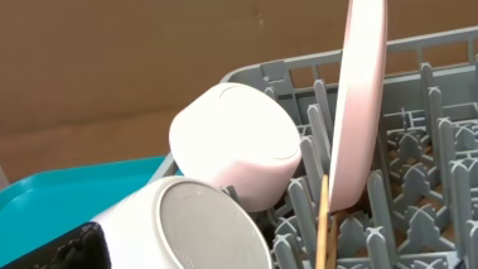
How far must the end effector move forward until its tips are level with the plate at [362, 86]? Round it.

roughly 14 centimetres

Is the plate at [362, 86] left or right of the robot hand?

right

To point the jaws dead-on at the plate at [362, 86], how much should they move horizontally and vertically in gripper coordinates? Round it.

right 3 centimetres, down 2 centimetres

